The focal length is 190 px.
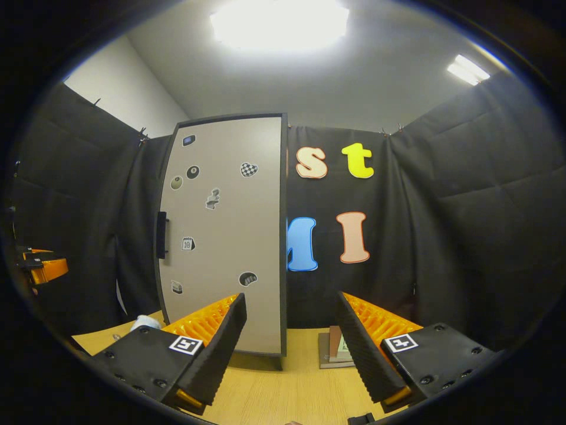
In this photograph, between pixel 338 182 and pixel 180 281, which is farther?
pixel 338 182

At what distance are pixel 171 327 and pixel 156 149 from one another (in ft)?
4.90

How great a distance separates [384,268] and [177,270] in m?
0.91

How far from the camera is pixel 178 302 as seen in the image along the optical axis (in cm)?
40.1

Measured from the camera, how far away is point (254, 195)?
16.98 inches

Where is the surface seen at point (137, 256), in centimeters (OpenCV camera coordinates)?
(-94.0, 31.1, 91.4)

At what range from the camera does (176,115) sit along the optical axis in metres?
2.31

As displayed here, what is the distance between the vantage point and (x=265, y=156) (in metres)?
0.44

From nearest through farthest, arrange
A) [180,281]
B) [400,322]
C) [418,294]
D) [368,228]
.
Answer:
[400,322]
[180,281]
[418,294]
[368,228]

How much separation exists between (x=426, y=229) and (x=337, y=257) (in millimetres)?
496

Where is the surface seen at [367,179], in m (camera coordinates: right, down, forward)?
(0.506, -0.226, 1.031)

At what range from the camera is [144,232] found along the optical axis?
952mm

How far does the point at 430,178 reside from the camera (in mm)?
672

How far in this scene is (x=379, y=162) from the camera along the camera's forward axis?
1046mm

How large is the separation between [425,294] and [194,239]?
92.9 cm

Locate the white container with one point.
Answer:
(144, 323)

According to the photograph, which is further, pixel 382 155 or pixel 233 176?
pixel 382 155

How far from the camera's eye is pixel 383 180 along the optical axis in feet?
3.26

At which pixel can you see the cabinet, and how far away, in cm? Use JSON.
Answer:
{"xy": [223, 236], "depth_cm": 42.4}
